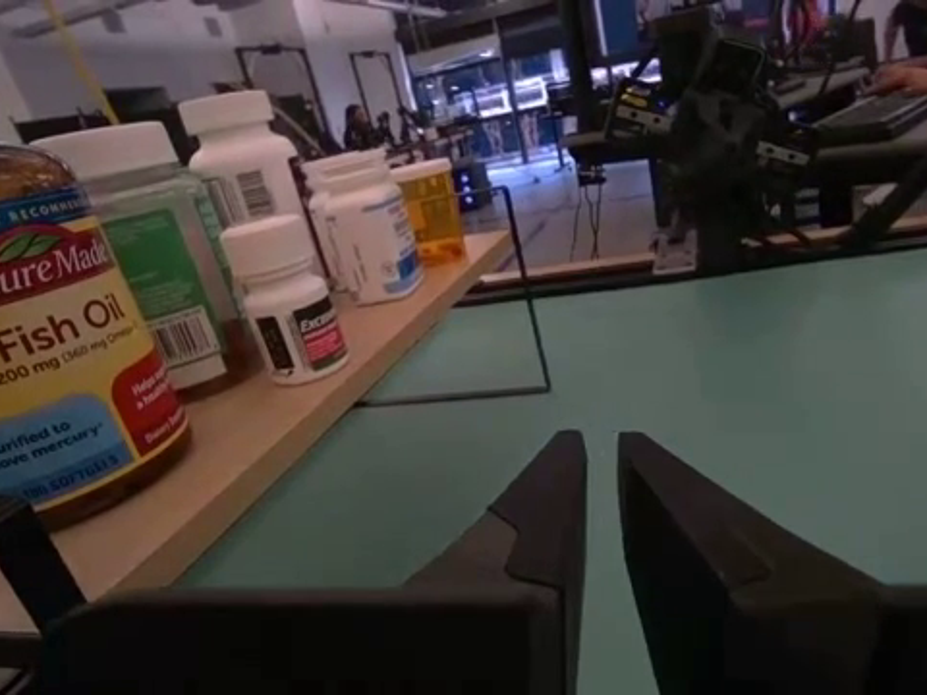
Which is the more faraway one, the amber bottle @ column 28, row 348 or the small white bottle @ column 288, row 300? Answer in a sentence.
From the camera's viewpoint, the farther of the amber bottle @ column 28, row 348 and the small white bottle @ column 288, row 300 is the small white bottle.

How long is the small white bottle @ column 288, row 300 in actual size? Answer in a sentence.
The true length of the small white bottle @ column 288, row 300, not its pixel size, is 7.0 centimetres.

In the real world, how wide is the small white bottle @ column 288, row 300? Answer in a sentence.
The small white bottle @ column 288, row 300 has a width of 3.5 centimetres.

